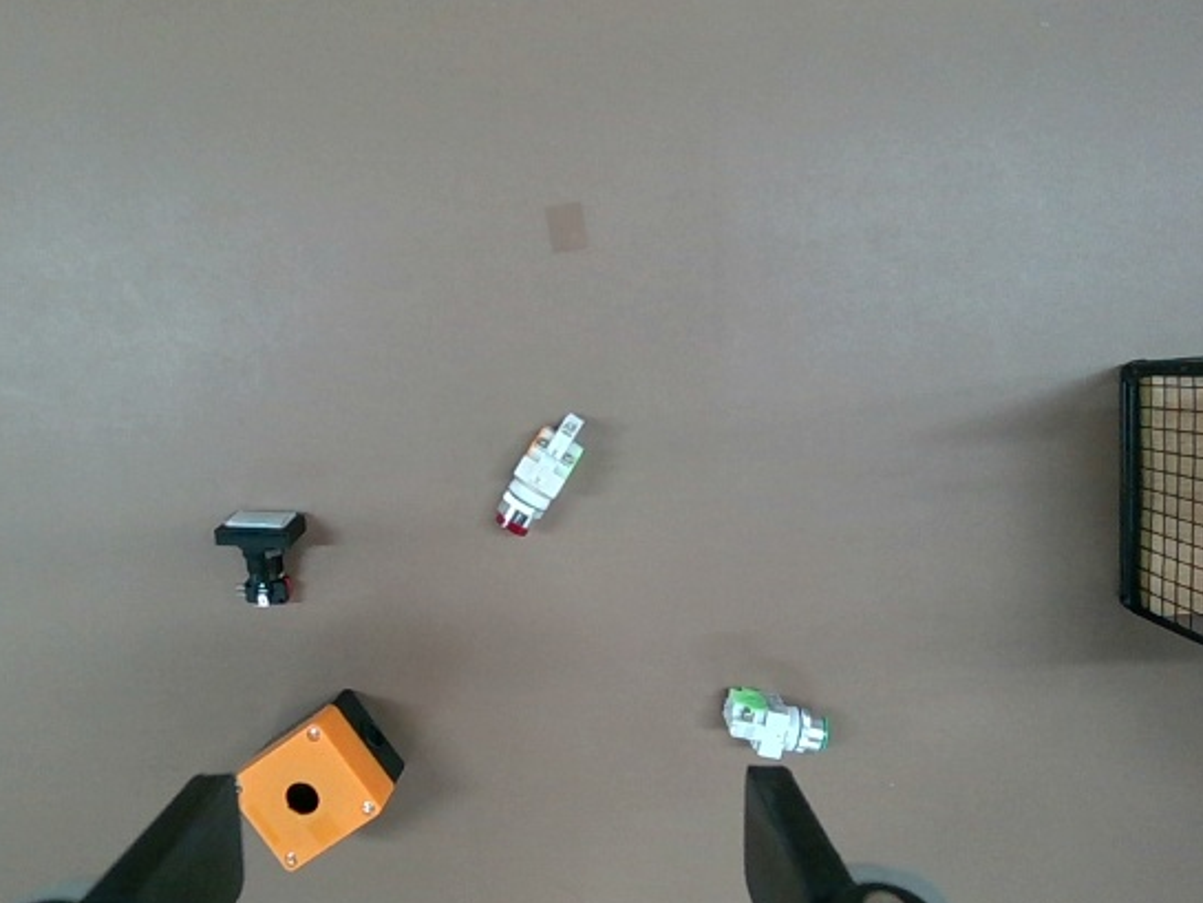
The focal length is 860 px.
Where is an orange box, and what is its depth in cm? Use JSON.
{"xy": [321, 782], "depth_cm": 53.4}
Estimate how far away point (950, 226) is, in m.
0.528
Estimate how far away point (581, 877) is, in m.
0.600
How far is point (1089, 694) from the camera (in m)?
0.556
